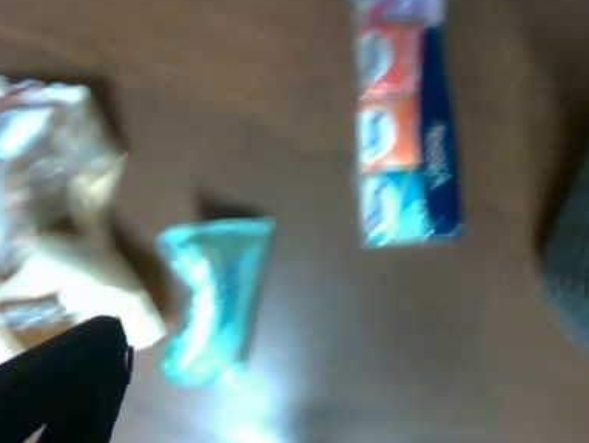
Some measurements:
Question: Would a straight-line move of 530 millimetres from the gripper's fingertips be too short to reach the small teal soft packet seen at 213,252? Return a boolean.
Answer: False

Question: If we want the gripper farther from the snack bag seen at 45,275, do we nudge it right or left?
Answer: Right

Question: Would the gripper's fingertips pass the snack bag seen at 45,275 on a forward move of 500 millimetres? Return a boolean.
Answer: True

